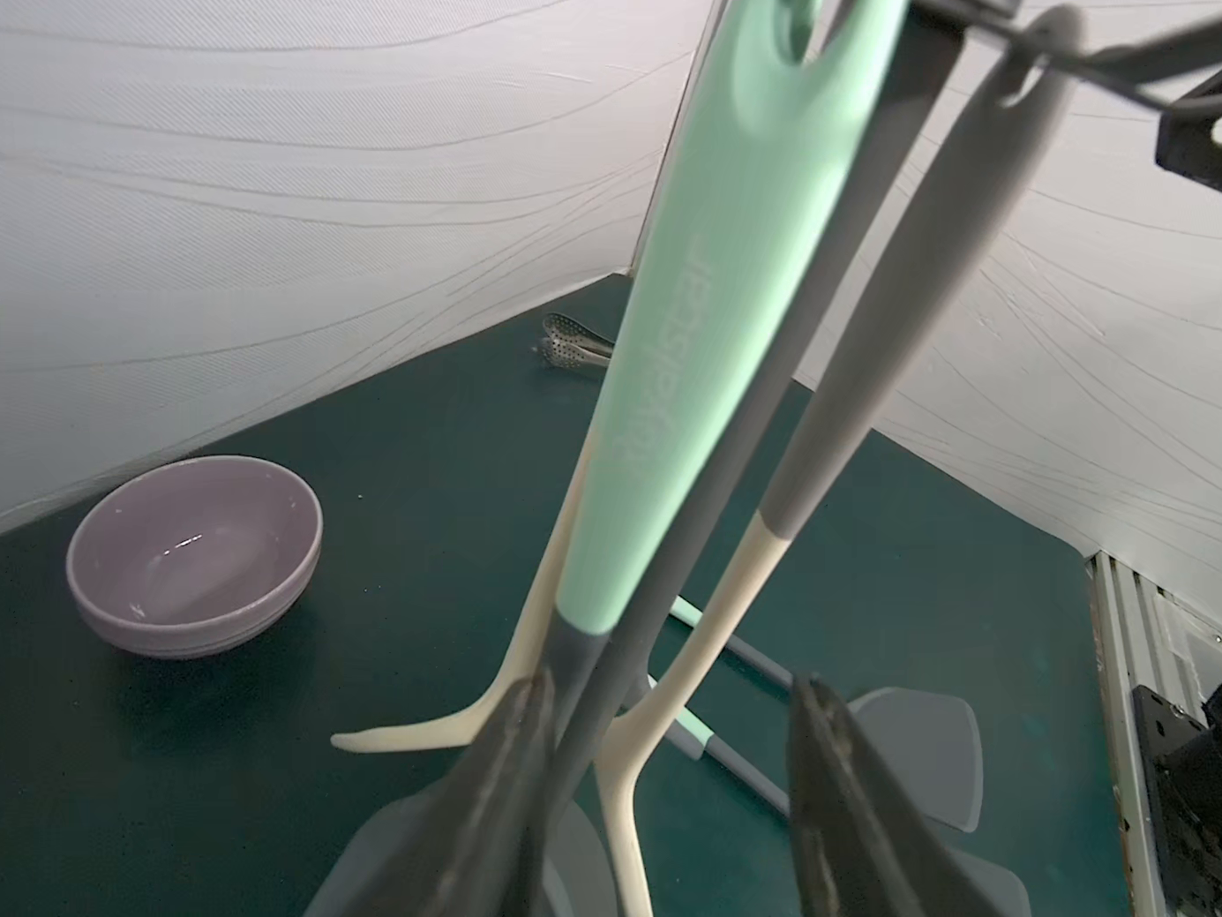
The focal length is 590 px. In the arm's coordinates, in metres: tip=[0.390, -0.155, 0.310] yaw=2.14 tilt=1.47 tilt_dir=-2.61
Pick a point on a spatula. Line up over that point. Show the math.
Spatula: at (715, 278)
Spot straight below the gripper: below the image
Offset right in the image ≈ -0.015 m
Offset up in the image ≈ 0.012 m
Image right, in the arm's axes = (cos(yaw), sin(yaw)) = (cos(2.14), sin(2.14)) = (-0.539, 0.842)
Image up, in the arm's axes = (-sin(yaw), cos(yaw)) = (-0.842, -0.539)
Move = offset right * image right + offset up * image up = -0.015 * (-0.539, 0.842) + 0.012 * (-0.842, -0.539) = (-0.002, -0.019) m
New position = tip + move = (0.390, -0.155) + (-0.002, -0.019) = (0.388, -0.174) m
Distance to move = sqrt((-0.002)^2 + (-0.019)^2) = 0.019 m
Lined up already (within 0.02 m)? 0.019 < 0.02, so yes
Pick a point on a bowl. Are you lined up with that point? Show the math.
Bowl: at (204, 627)
Spot straight below the gripper: below the image
Offset right in the image ≈ -0.173 m
Offset up in the image ≈ 0.134 m
Image right, in the arm's axes = (cos(yaw), sin(yaw)) = (cos(2.14), sin(2.14)) = (-0.539, 0.842)
Image up, in the arm's axes = (-sin(yaw), cos(yaw)) = (-0.842, -0.539)
Move = offset right * image right + offset up * image up = -0.173 * (-0.539, 0.842) + 0.134 * (-0.842, -0.539) = (-0.020, -0.218) m
New position = tip + move = (0.390, -0.155) + (-0.020, -0.218) = (0.370, -0.373) m
Distance to move = sqrt((-0.020)^2 + (-0.218)^2) = 0.219 m
Lined up (within 0.02 m)? 0.219 >= 0.02, so no
